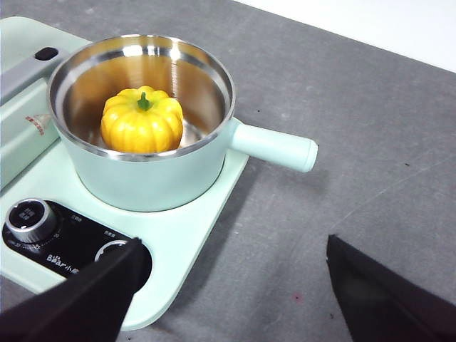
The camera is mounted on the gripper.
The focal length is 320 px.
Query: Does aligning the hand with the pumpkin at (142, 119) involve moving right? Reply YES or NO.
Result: NO
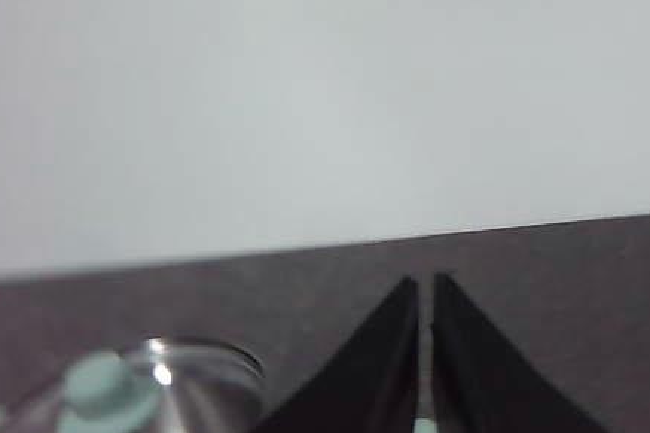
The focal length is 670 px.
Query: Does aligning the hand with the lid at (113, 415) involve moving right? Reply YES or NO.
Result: NO
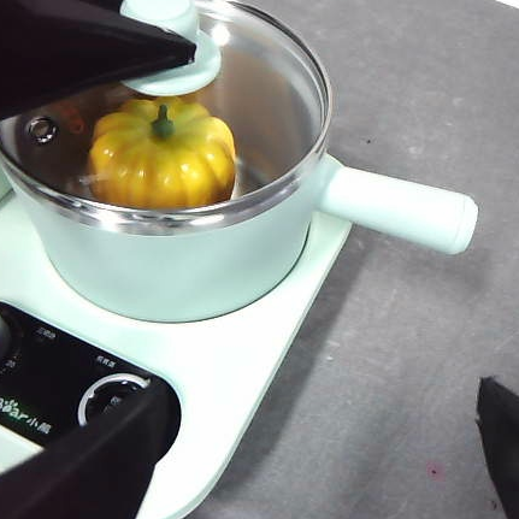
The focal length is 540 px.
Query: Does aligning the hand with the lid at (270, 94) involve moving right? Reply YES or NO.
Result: NO
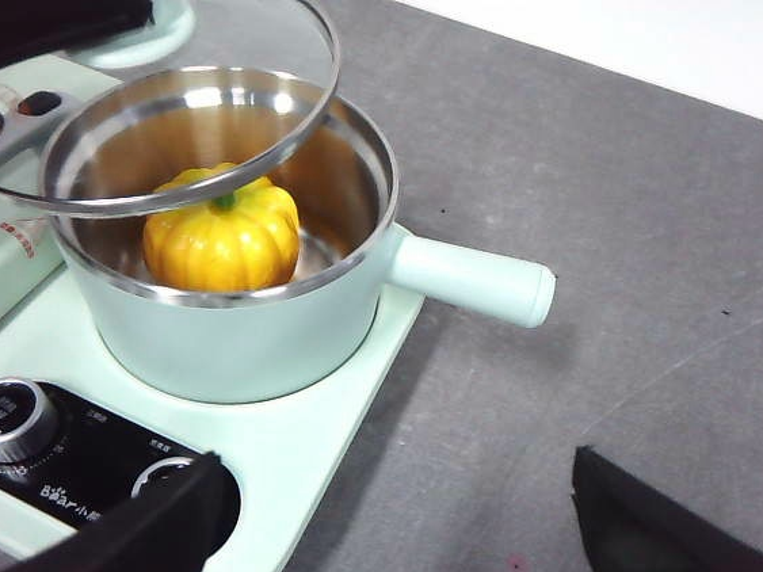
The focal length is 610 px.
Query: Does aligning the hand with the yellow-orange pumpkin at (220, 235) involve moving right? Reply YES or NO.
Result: NO
